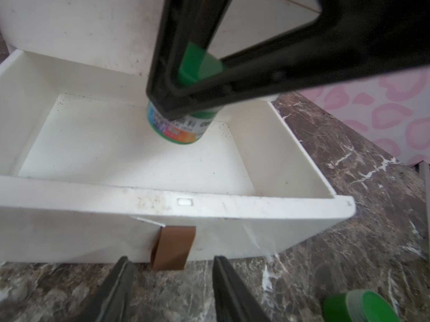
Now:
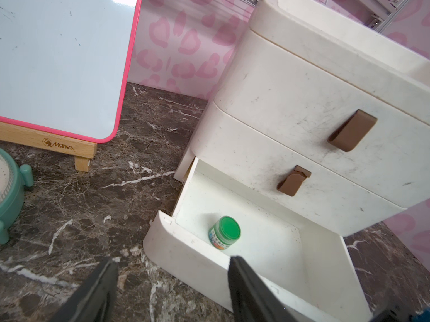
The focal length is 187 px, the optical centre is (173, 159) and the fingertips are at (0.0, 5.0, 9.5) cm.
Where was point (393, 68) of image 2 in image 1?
out of view
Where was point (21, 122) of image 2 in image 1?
out of view
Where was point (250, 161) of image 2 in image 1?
[107, 14]
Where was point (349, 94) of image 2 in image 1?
out of view
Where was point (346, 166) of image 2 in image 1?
out of view
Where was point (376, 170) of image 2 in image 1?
out of view
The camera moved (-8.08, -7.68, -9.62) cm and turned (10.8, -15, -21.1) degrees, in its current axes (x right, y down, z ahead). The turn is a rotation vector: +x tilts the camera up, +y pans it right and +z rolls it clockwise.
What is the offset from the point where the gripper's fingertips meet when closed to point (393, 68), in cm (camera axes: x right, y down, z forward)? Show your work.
Same point in image 1: out of view, so can't triangulate
Depth: about 15.8 cm
Right of the camera: about 18.6 cm
Down from the camera: about -7.2 cm
From the fingertips = (right, down, depth) - fingertips = (18.6, -7.2, 15.8) - (0.0, 5.0, 9.5) = (18.6, -12.2, 6.3) cm
Between the fingers? no
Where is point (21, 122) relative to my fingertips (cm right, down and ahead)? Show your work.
Same point in image 1: out of view, so can't triangulate
Depth: about 23.0 cm
Right of the camera: about -18.7 cm
Down from the camera: about -4.3 cm
From the fingertips = (right, down, depth) - fingertips = (-18.7, -4.3, 23.0) - (0.0, 5.0, 9.5) = (-18.7, -9.3, 13.5) cm
Between the fingers? no
